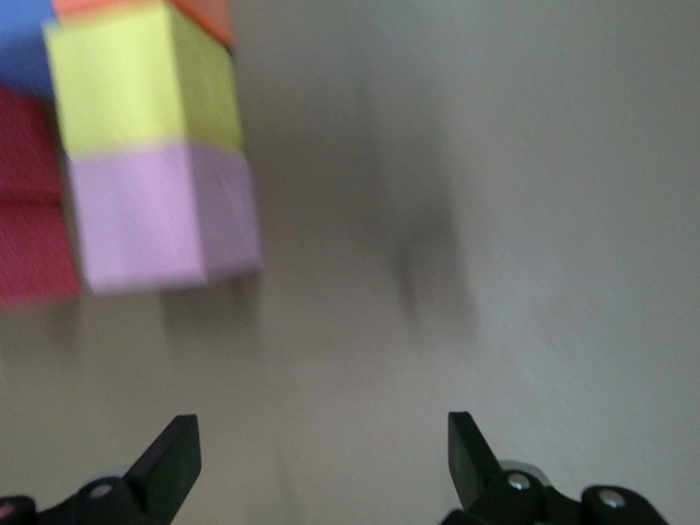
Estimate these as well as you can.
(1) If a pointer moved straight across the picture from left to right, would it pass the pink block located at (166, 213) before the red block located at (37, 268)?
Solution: No.
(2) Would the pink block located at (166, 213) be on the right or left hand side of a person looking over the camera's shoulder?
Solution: Left.
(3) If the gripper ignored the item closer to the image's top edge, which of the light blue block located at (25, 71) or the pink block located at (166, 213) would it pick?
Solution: The pink block.
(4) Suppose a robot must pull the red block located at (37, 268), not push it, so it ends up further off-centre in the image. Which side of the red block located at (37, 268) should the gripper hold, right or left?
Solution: Left.
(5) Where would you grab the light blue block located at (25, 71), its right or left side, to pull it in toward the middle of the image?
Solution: Right.
